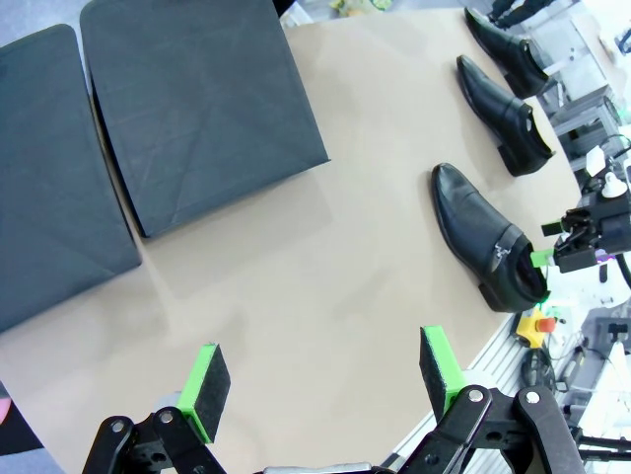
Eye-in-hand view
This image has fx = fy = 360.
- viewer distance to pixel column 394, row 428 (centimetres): 44.1
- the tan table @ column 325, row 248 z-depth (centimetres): 44.3
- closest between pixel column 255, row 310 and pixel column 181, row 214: pixel column 181, row 214
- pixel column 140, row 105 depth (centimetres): 28.7
